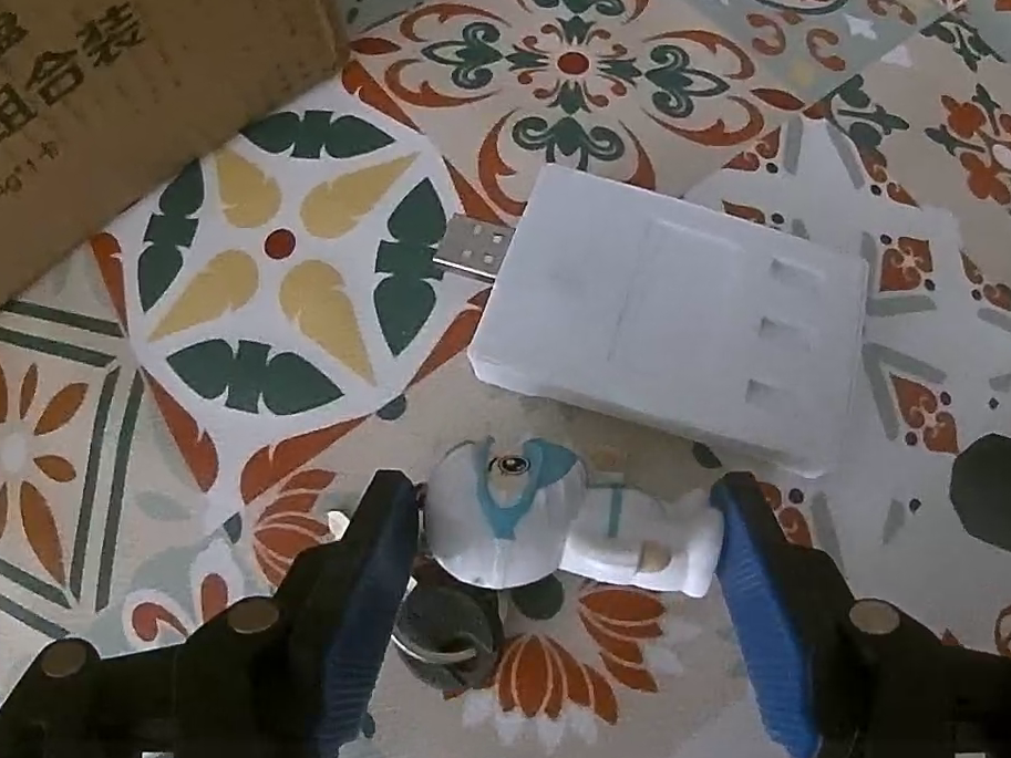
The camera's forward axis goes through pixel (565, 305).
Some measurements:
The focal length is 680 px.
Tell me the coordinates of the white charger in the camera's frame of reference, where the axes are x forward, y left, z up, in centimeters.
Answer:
[12.8, -1.5, 0.2]
